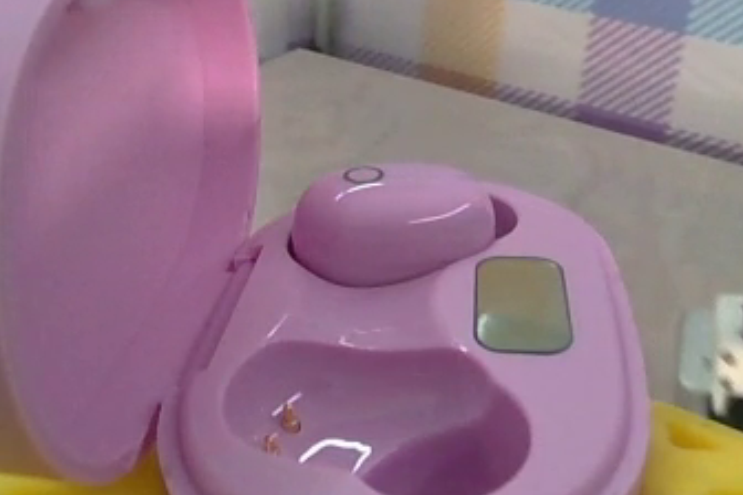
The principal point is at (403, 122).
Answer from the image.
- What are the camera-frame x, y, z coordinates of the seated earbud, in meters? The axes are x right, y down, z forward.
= (-0.002, 0.009, 0.084)
